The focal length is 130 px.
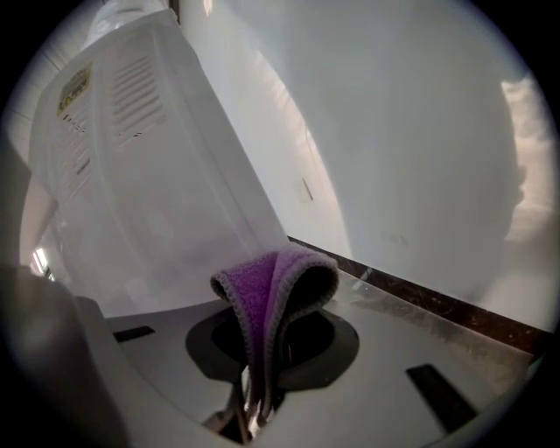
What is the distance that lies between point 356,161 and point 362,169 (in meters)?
0.023

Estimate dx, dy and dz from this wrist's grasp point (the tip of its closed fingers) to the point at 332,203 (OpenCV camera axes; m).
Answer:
(0.175, -0.118, 0.281)

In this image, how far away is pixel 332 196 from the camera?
375 millimetres

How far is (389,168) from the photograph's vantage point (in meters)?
0.205

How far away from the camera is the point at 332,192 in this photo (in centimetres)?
37.2

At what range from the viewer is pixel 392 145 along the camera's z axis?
178 millimetres

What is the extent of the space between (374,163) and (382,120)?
8.8cm

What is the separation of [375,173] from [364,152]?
51 mm

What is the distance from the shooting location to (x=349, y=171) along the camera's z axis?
11.44 inches

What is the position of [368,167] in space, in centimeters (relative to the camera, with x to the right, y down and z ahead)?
(19.7, -12.4, 24.3)

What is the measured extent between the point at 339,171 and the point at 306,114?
0.183 metres

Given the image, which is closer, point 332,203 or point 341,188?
point 341,188

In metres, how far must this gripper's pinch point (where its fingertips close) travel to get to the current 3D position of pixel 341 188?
0.330

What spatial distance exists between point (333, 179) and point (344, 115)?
6.63 inches

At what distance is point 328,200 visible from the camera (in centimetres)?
39.7

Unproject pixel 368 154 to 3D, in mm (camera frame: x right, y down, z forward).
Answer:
(190, -147, 228)

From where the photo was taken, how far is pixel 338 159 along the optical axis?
301mm

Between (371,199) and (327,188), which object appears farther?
(327,188)

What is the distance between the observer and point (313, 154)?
35.6 cm

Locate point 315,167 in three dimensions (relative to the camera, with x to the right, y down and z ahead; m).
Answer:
(0.112, -0.173, 0.377)

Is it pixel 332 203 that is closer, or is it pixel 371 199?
pixel 371 199

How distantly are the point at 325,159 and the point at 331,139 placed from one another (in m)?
0.058

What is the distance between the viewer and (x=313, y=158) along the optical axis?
36.5cm
